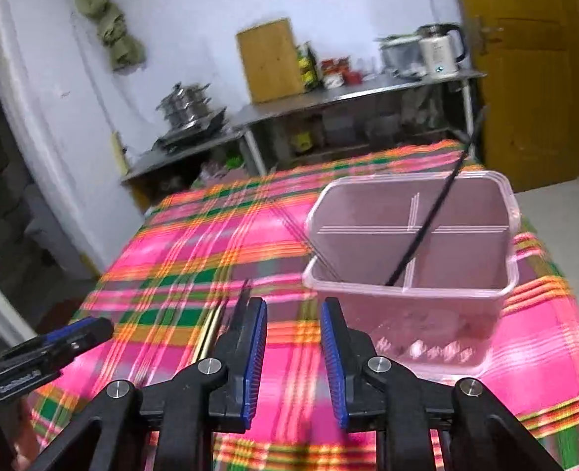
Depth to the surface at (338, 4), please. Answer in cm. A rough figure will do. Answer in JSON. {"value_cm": 124}
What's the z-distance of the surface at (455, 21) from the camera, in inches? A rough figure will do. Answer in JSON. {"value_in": 47}
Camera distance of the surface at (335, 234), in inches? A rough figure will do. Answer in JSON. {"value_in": 9}
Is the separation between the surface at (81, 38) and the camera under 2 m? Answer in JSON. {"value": true}
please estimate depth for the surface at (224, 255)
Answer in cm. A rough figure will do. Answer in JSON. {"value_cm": 47}
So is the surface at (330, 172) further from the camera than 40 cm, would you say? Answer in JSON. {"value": true}
